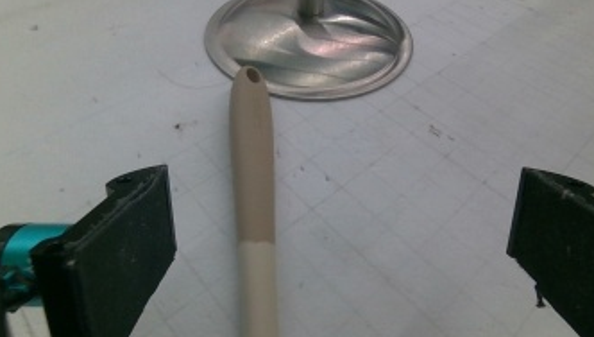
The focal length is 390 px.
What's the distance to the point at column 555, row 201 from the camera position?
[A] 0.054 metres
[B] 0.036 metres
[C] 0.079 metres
C
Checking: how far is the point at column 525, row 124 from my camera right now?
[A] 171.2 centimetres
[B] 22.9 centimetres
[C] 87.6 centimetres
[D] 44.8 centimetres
B
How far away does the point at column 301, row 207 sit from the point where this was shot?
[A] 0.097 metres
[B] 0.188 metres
B
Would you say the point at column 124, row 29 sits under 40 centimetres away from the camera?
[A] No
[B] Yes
B
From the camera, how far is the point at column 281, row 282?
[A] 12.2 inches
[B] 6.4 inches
B
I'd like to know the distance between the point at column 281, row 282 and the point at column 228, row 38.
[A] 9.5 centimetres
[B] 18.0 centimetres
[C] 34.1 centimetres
B
